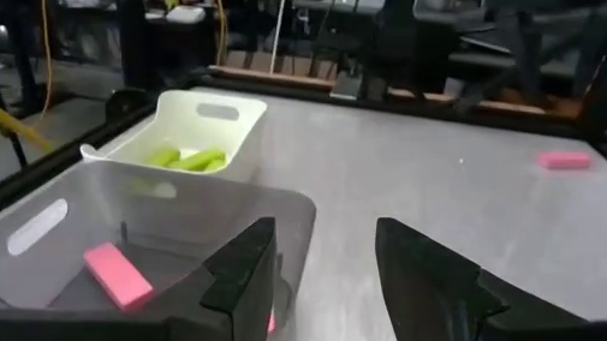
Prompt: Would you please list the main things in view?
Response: Two bins, pink blocks, green objects, a table, black gripper fingers and background clutter.

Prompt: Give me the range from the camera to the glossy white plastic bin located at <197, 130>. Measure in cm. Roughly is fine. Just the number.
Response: 51

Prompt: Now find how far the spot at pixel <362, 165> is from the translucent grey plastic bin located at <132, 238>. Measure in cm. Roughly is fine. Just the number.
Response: 31

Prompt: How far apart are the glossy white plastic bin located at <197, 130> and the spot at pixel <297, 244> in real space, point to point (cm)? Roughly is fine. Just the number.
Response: 27

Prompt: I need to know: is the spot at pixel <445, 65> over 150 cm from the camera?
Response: Nope

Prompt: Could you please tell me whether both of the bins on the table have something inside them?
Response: Yes, each of the two bins has something inside it.

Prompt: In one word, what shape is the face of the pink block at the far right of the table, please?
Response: Rectangular

